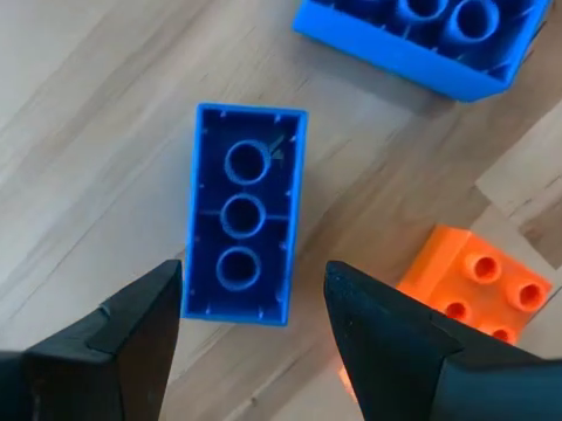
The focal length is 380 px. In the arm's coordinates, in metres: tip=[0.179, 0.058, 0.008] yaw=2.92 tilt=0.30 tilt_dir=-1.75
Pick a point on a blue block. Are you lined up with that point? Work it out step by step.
Blue block: at (249, 144)
Going straight down, the gripper lands at: (258, 275)
Offset right in the picture ≈ -0.002 m
Offset up in the picture ≈ 0.038 m
Picture right, in the arm's axes = (cos(yaw), sin(yaw)) = (cos(2.92), sin(2.92)) = (-0.976, 0.220)
Picture up, in the arm's axes = (-sin(yaw), cos(yaw)) = (-0.220, -0.976)
Move = offset right × picture right + offset up × picture up = -0.002 × (-0.976, 0.220) + 0.038 × (-0.220, -0.976) = (-0.006, -0.038) m
New position = tip + move = (0.179, 0.058) + (-0.006, -0.038) = (0.173, 0.020) m
Distance to move = √((-0.006)² + (-0.038)²) = 0.038 m
Lined up (within 0.02 m)? 0.038 ≥ 0.02, so no
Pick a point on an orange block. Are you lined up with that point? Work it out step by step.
Orange block: at (465, 280)
Going straight down, the gripper lands at: (258, 275)
Offset right in the picture ≈ 0.062 m
Offset up in the picture ≈ -0.001 m
Picture right, in the arm's axes = (cos(yaw), sin(yaw)) = (cos(2.92), sin(2.92)) = (-0.976, 0.220)
Picture up, in the arm's axes = (-sin(yaw), cos(yaw)) = (-0.220, -0.976)
Move = offset right × picture right + offset up × picture up = 0.062 × (-0.976, 0.220) + (-0.001) × (-0.220, -0.976) = (-0.060, 0.015) m
New position = tip + move = (0.179, 0.058) + (-0.060, 0.015) = (0.119, 0.073) m
Distance to move = √((-0.060)² + 0.015²) = 0.062 m
Lined up (within 0.02 m)? 0.062 ≥ 0.02, so no
